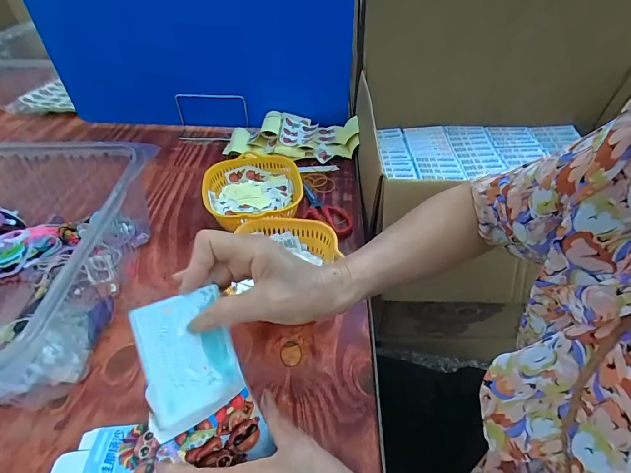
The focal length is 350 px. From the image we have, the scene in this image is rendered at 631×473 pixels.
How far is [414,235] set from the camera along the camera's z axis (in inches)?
13.16

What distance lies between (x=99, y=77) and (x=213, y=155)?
0.278 metres

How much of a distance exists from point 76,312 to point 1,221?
21.6 centimetres

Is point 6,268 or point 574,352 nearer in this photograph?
point 574,352

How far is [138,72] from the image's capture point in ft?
2.223

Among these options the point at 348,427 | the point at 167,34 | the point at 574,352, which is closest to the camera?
the point at 574,352

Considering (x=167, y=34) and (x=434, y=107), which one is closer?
(x=167, y=34)

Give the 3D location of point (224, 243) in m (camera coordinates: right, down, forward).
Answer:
(-0.066, 0.005, 0.254)

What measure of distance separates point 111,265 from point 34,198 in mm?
179

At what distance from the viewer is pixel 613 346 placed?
213 millimetres

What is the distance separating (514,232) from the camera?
12.48 inches

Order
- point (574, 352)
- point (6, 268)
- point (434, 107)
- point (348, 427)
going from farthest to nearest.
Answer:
point (434, 107) > point (6, 268) > point (348, 427) > point (574, 352)

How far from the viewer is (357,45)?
740 mm

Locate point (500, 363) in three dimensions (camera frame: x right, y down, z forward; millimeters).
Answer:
(142, 98, 270)

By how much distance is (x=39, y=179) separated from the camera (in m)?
0.520

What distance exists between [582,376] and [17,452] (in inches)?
18.97

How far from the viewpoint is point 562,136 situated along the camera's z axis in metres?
0.744

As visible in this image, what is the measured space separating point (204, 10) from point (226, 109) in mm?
333

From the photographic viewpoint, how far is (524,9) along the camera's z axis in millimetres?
745

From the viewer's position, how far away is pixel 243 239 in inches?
10.15

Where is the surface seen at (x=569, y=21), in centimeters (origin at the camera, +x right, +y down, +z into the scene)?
(58.9, -49.8, 81.2)

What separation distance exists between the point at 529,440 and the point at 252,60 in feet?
2.163

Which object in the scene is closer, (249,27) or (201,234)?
(201,234)
